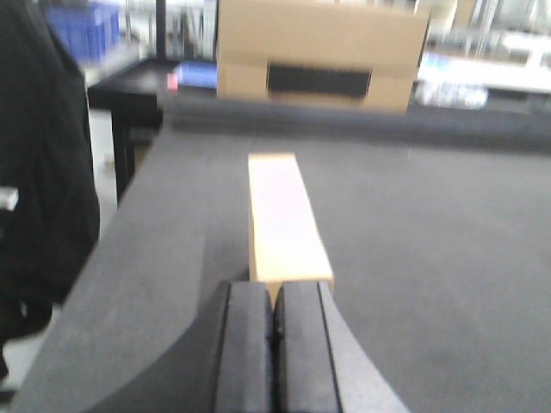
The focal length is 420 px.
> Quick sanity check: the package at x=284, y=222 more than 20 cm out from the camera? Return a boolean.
true
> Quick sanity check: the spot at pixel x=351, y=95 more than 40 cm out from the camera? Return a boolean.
true
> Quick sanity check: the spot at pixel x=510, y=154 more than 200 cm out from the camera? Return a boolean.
false
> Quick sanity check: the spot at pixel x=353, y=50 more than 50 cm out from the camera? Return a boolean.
true
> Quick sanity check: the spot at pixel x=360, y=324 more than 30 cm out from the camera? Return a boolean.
true
